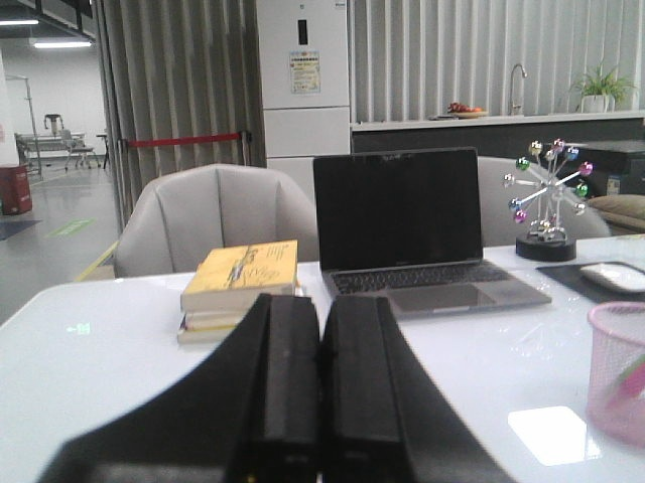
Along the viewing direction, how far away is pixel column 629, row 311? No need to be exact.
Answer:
Around 18 inches.
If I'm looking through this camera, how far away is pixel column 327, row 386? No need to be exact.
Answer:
Around 3 inches.
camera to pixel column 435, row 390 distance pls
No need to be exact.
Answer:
Around 3 inches.
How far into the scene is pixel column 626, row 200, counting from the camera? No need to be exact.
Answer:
Around 69 inches.
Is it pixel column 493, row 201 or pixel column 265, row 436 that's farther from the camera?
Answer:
Pixel column 493, row 201.
